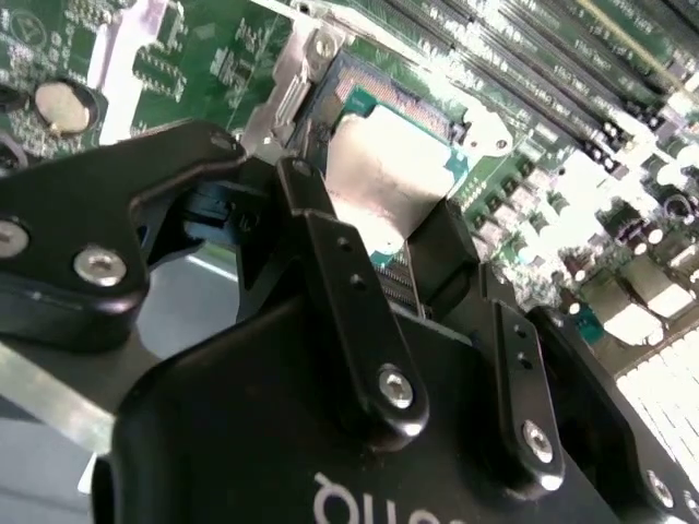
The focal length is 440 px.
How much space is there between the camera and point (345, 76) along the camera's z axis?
0.165m

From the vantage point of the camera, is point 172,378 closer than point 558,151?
Yes

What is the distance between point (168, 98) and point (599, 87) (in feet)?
0.561

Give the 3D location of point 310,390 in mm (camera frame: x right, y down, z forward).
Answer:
(-6, 21, 69)

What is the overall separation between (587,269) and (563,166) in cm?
6.2

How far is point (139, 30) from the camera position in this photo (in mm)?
116

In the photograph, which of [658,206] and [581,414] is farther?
[658,206]

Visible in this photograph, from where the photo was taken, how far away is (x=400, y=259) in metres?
0.220

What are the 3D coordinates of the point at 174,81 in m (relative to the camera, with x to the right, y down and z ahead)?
(-0.069, -0.071, 0.171)

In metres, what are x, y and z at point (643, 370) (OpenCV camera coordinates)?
(0.144, 0.054, 0.208)

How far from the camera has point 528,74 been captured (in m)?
0.166

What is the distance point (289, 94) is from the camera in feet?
0.543

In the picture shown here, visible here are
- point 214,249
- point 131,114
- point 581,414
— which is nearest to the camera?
point 581,414

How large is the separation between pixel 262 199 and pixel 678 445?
0.198m

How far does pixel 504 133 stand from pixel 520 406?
0.435 ft

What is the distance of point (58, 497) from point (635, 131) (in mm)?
367

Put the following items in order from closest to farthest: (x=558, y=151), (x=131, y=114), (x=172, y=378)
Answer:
(x=172, y=378)
(x=131, y=114)
(x=558, y=151)

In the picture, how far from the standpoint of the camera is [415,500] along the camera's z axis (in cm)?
6.2

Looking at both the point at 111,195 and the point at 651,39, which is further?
the point at 651,39

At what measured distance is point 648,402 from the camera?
200 mm

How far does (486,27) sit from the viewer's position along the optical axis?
0.156 metres

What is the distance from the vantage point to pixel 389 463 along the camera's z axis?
0.212ft
